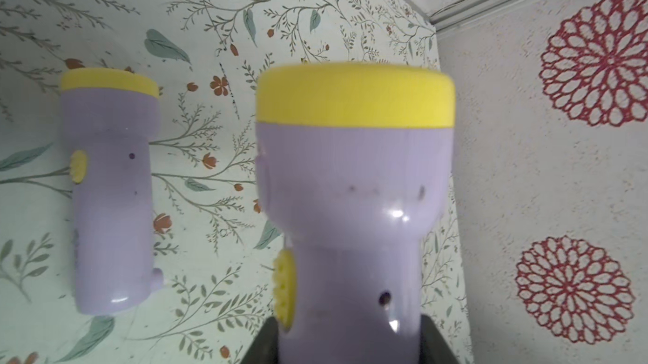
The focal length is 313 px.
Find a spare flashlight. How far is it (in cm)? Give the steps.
Pixel: (111, 192)
Opposite edges: (108, 69), (118, 312)
Apparent span = √((118 − 108)² + (312 − 69)²) = 243 px
Physical span ≈ 11.8 cm
Depth = focal length × physical span / apparent span = 313 × 11.8 / 243 = 15.2 cm
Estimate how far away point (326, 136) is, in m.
0.06
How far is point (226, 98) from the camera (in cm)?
25.8
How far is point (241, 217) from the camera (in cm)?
25.3
